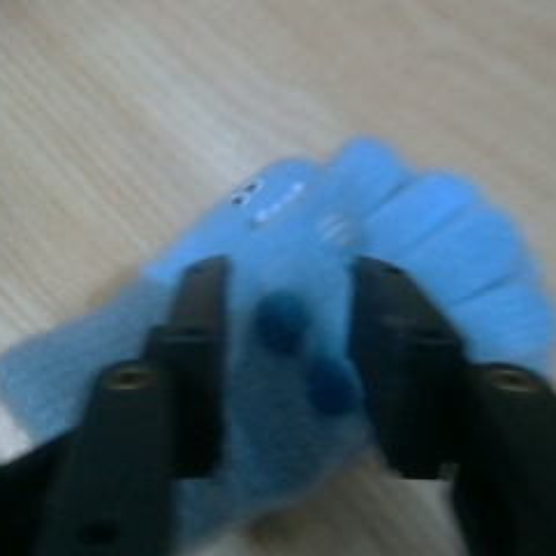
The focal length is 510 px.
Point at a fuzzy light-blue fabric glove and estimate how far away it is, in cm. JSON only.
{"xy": [306, 216], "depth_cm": 13.2}
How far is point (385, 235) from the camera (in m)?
0.133
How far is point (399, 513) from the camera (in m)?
0.124
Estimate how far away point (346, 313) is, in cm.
10.0
